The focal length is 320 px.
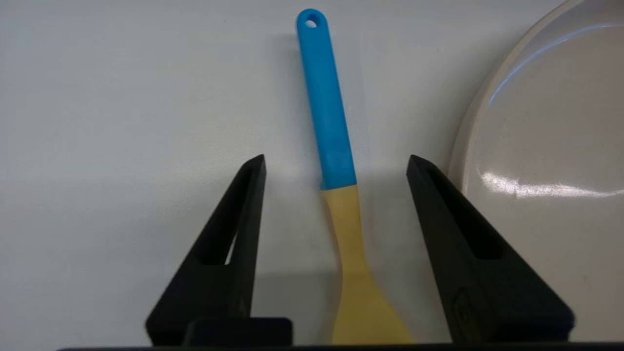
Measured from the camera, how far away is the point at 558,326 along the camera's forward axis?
6.9 centimetres

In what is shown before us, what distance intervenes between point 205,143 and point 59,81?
0.073 m

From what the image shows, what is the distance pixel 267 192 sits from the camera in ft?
0.488

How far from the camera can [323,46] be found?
0.455ft

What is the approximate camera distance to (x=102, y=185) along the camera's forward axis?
5.57 inches

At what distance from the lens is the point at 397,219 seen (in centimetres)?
15.3

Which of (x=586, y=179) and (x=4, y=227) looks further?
(x=586, y=179)

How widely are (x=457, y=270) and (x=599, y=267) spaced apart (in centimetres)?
12.1

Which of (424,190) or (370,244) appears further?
(370,244)

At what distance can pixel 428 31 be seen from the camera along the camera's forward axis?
0.166 m

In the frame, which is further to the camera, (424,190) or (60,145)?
(60,145)

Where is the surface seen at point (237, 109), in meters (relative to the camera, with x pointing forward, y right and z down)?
(0.151, -0.038, -0.034)

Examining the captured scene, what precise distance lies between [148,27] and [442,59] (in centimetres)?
14.9

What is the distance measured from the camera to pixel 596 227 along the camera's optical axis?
0.158 meters

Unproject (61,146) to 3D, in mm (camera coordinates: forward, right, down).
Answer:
(142, -116, -15)

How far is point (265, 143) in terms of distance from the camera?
0.151m

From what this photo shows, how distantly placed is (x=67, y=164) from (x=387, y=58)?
161mm
